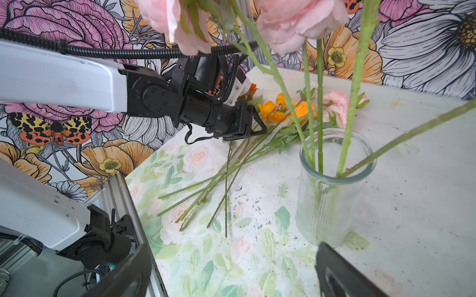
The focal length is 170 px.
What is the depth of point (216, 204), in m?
0.414
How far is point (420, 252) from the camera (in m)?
0.252
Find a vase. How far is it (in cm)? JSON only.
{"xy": [329, 195], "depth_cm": 18.0}
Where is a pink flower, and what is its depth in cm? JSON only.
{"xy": [290, 21], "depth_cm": 12.1}
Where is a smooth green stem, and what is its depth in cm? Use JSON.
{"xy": [311, 160], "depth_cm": 18.2}
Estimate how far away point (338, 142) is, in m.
0.187
